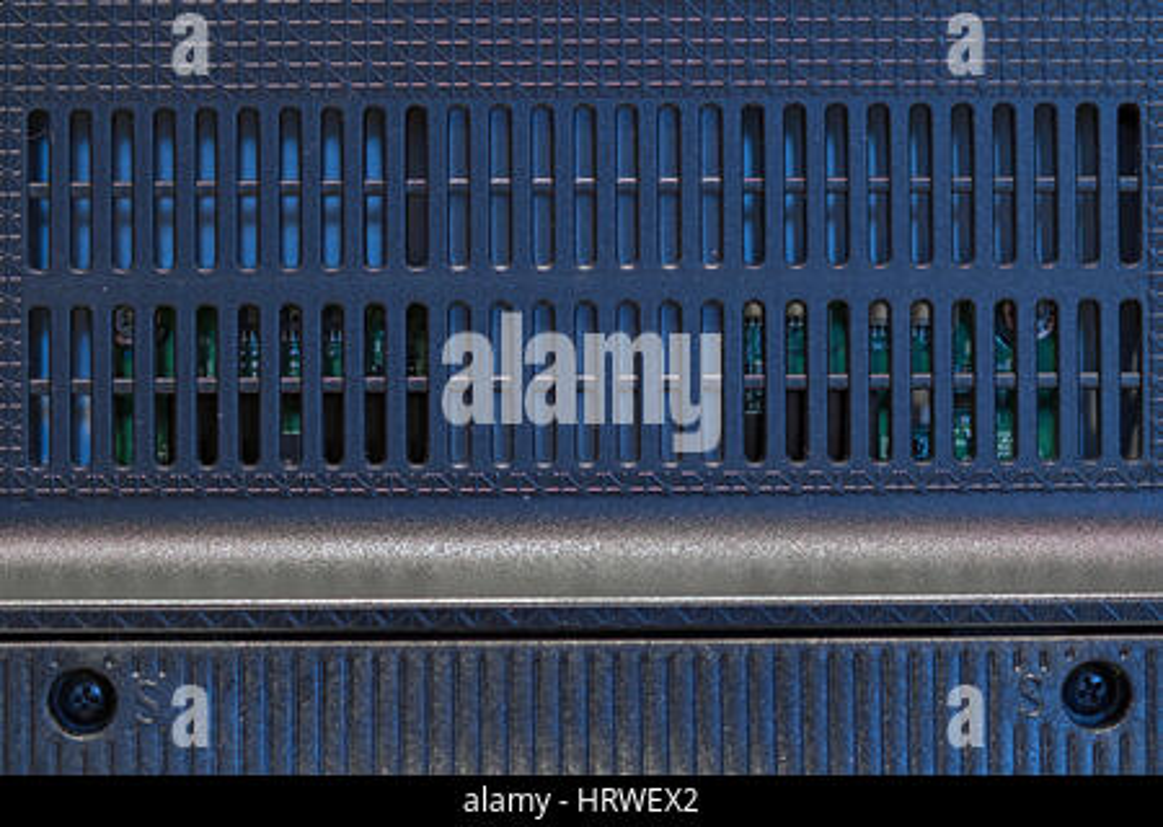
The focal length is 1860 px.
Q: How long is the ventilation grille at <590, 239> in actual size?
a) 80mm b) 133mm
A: b
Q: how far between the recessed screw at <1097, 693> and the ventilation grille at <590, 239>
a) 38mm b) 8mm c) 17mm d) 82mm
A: d
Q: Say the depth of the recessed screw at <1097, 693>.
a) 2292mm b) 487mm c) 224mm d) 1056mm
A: c
